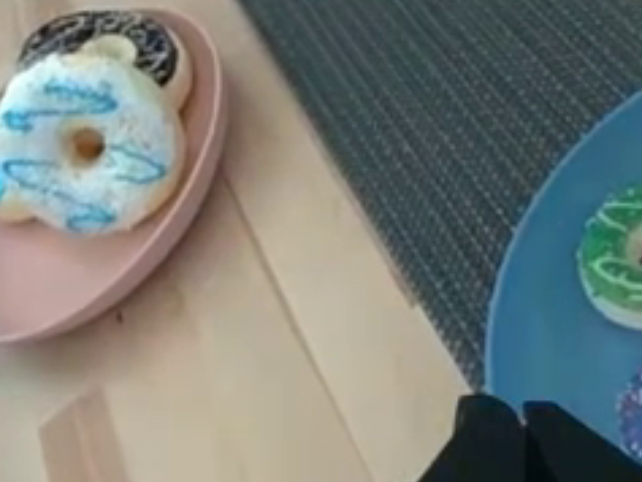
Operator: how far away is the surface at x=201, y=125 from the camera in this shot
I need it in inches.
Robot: 17.1 in
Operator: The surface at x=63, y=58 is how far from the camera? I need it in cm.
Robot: 40.2 cm
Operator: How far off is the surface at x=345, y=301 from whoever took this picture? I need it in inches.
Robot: 13.7 in
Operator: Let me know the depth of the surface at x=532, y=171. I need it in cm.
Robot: 32.8 cm
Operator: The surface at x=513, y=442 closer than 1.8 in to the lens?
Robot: no
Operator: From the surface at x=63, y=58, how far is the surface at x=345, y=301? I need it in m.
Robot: 0.166 m
